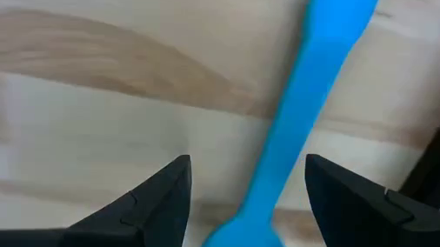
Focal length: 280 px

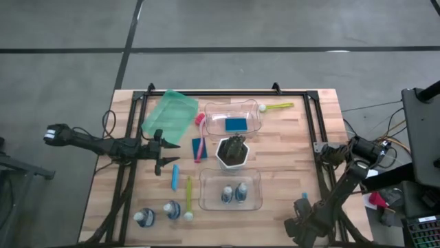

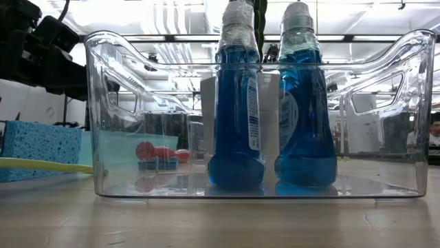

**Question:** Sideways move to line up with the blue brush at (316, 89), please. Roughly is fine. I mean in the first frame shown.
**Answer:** 2 centimeters to the right

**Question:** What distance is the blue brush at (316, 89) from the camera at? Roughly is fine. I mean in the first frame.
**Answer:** 10 centimeters

